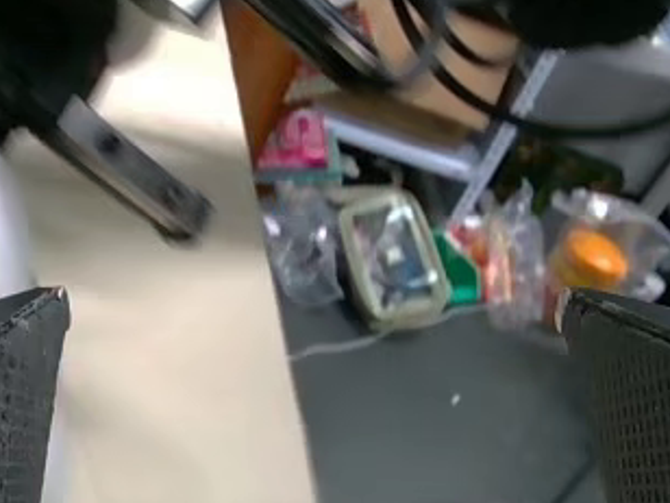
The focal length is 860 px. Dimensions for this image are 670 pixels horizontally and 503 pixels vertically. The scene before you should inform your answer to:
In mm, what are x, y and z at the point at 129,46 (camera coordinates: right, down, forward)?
(-44, -44, 178)

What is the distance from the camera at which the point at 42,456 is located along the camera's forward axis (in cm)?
9.4

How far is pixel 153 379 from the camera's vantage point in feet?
0.738

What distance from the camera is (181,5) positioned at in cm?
13.3

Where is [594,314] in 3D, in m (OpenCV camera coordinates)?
(0.031, 0.008, 0.106)

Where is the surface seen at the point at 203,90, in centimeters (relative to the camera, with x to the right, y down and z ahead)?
(-5.8, -7.1, 37.4)

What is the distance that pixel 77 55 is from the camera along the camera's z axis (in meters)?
0.159

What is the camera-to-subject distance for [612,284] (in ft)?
5.567

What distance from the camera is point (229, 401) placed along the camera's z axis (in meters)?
0.232

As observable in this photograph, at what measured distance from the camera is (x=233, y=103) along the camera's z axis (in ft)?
1.231

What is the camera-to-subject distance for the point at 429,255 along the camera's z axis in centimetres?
157.2

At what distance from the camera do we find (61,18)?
0.515 feet

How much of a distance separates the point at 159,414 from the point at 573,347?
13.2 centimetres

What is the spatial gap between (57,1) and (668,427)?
0.127 meters
